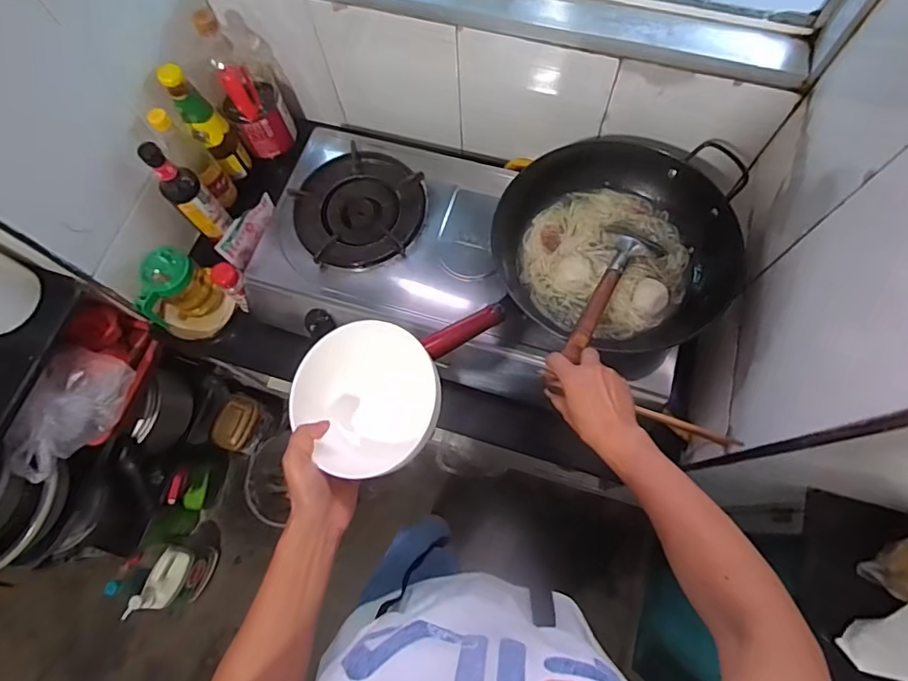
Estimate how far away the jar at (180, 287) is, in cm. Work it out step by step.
Opposite edges: (141, 261), (228, 322)
Actual span ≈ 18.8 cm
Span in the image = √((228 - 141)² + (322 - 261)²) = 106 px
Focal length ≈ 510 px
Depth = focal length × actual span / span in the image = 510 × 18.8 / 106 = 90.5 cm
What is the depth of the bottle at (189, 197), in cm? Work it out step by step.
Opposite edges: (139, 145), (225, 231)
Actual span ≈ 21.0 cm
Span in the image = √((225 - 139)² + (231 - 145)²) = 122 px
Depth = focal length × actual span / span in the image = 510 × 21.0 / 122 = 87.8 cm
